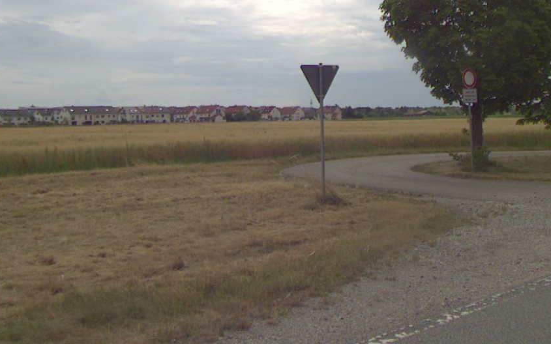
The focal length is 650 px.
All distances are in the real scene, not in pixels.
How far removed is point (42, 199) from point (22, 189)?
7.67 feet

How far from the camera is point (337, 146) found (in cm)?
3305

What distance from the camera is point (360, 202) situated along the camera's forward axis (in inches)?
498

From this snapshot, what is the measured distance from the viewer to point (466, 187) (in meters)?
15.5

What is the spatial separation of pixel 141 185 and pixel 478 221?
8543 mm

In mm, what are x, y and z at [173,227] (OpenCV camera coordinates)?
(-1567, 808, 9991)

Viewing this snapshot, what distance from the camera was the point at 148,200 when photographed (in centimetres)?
1313

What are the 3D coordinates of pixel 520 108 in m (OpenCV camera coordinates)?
(9.78, -2.46, 26.06)

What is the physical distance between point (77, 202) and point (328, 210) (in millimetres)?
5160

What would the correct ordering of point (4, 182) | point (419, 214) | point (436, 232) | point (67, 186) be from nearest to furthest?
1. point (436, 232)
2. point (419, 214)
3. point (67, 186)
4. point (4, 182)

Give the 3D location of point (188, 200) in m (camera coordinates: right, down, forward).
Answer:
(-1.81, 0.55, 13.32)

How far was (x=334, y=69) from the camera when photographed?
503 inches

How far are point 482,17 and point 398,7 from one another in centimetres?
271

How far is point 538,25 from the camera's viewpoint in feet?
67.1

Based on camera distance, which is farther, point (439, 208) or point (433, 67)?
point (433, 67)

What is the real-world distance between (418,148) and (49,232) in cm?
2602

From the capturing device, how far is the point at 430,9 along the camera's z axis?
23.1 meters

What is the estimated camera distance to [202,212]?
11.6 meters

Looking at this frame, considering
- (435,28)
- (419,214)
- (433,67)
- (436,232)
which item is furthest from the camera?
(433,67)

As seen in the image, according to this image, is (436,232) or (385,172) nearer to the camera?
(436,232)

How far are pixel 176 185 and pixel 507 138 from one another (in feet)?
83.8

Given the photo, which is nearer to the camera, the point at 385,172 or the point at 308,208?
the point at 308,208

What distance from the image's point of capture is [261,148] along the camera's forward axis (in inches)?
1146
